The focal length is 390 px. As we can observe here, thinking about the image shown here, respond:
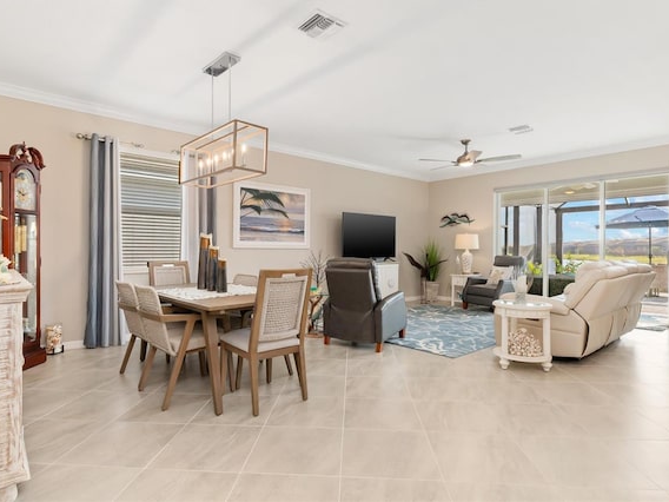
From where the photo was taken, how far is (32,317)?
356 cm

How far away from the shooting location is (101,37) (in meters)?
2.77

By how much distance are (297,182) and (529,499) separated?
502 centimetres

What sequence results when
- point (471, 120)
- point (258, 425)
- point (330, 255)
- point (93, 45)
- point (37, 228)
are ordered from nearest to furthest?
1. point (258, 425)
2. point (93, 45)
3. point (37, 228)
4. point (471, 120)
5. point (330, 255)

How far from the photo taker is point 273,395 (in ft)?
9.37

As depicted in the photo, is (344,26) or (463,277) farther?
(463,277)

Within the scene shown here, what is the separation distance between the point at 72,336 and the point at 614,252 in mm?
7455

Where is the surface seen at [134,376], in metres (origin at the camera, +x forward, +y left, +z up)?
(3.20, 1.67, -1.05)

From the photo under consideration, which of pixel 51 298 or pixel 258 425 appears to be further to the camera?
pixel 51 298

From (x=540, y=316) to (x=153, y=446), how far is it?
319 cm

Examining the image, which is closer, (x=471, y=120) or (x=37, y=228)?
(x=37, y=228)

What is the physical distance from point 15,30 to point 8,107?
131 cm

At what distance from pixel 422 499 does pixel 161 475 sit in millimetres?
1216

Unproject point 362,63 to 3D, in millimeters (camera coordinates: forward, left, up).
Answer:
(3177, -226, 1541)

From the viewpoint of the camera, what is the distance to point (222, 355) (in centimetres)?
278

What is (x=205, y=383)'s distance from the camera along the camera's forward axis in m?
3.09

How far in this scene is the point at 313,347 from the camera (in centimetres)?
423

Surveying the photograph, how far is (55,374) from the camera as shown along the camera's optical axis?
3.22 m

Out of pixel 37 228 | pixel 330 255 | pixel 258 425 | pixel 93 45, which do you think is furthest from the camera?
pixel 330 255

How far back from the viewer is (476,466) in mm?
1963

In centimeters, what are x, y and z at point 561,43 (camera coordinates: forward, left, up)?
(289, -167, 154)

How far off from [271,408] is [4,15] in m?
3.16

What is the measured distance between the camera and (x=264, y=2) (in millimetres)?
2395
